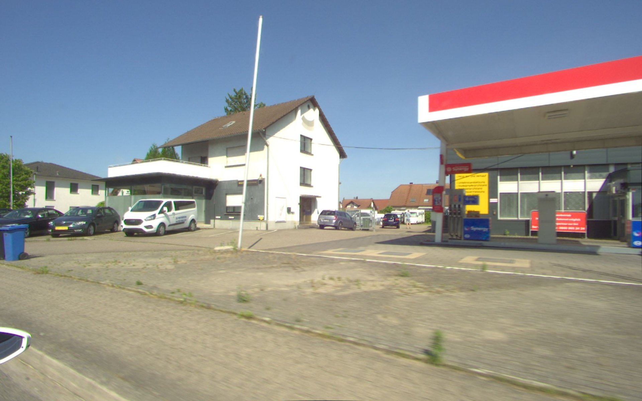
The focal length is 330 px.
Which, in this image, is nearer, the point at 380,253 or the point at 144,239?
the point at 380,253

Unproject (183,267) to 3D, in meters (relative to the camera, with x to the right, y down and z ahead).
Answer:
(-3.01, 1.28, 7.14)

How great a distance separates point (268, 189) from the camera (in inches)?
876

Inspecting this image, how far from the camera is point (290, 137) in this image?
80.4ft

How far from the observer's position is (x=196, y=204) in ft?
70.4

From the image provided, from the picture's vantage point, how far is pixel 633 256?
10.1m

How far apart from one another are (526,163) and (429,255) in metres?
13.3

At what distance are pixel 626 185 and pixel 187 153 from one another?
30.0 metres

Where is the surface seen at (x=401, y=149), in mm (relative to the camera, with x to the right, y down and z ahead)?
(4855, -3359, 20029)

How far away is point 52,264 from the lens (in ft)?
25.4

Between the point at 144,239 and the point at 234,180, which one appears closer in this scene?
the point at 144,239

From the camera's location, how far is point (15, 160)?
82.6 feet

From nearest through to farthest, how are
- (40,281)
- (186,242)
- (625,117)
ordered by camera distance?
(40,281)
(625,117)
(186,242)

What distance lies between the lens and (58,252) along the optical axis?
10481mm

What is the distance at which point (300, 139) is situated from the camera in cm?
2516

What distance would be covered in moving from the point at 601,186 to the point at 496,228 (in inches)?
220

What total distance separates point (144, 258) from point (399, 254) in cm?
721

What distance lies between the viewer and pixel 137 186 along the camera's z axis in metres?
27.7

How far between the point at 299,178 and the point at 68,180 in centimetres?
3426

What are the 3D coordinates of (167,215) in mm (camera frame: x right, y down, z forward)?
(-8495, 481, 18123)

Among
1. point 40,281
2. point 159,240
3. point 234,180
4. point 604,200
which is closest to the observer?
point 40,281

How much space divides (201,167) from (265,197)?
6145mm

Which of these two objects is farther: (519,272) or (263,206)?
(263,206)
